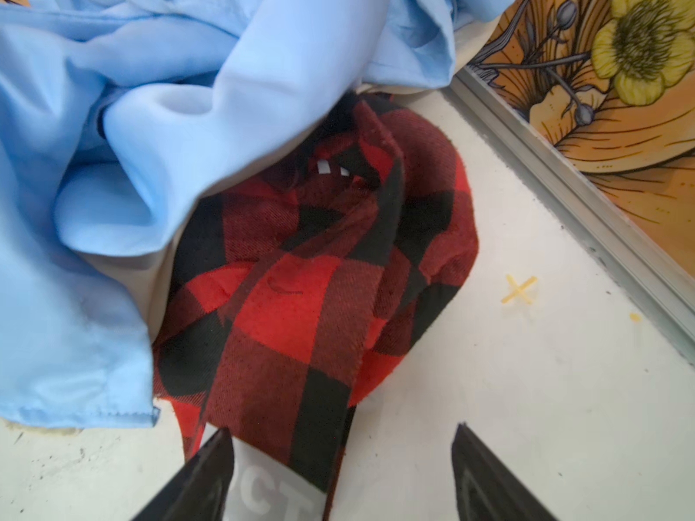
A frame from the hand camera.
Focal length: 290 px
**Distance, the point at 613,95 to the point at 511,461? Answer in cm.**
22.8 cm

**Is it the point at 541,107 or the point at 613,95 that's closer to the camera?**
the point at 613,95

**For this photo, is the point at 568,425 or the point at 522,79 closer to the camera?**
the point at 568,425

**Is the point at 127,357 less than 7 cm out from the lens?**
no

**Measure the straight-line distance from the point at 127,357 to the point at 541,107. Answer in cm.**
32.9 cm

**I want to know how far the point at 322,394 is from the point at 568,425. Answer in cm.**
12.5 cm

